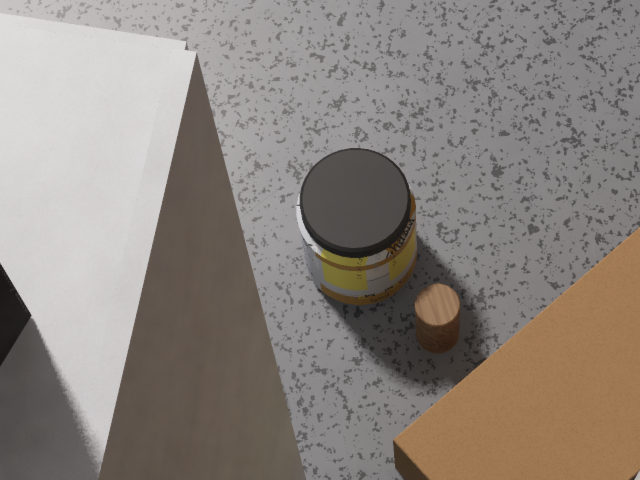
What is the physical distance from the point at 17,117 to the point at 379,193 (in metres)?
0.585

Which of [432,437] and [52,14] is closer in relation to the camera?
[432,437]

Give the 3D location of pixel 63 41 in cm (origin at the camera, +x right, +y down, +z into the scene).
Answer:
(-8.9, -6.9, 72.0)

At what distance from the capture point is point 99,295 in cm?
68.7

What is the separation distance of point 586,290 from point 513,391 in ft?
0.260

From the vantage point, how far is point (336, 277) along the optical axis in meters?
1.312

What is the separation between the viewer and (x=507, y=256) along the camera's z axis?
1.369 m

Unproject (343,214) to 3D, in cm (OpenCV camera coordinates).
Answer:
(1.4, -1.6, 127.5)

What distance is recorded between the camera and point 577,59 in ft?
4.639

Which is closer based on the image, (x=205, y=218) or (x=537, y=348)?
(x=205, y=218)

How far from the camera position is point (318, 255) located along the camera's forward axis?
4.236ft

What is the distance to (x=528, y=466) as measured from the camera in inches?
49.07

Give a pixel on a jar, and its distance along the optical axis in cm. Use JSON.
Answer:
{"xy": [357, 226], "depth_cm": 127.2}

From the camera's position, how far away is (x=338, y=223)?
127.3 centimetres

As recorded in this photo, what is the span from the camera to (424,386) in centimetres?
134.2

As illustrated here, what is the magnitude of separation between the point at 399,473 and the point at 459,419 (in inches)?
3.28

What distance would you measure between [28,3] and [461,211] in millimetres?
339
